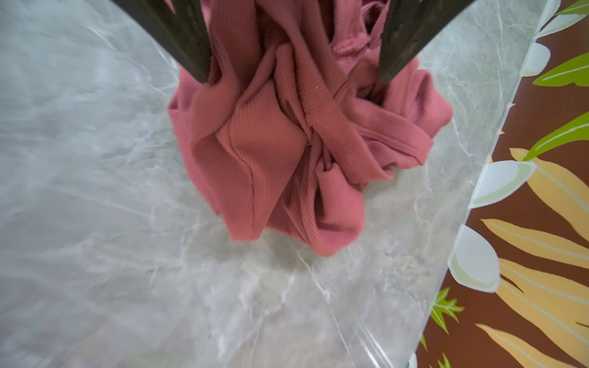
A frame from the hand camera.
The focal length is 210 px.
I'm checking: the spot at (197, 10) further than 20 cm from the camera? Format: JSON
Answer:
{"result": false}
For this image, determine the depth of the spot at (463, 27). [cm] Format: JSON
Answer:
{"result_cm": 19.1}
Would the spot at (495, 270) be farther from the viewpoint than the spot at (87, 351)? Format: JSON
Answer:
{"result": true}
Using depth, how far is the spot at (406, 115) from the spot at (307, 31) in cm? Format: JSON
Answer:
{"result_cm": 8.5}
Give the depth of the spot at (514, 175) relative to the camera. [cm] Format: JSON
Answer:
{"result_cm": 25.6}
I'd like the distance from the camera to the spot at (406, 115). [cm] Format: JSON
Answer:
{"result_cm": 14.1}
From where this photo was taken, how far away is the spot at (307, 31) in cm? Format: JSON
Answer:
{"result_cm": 9.9}
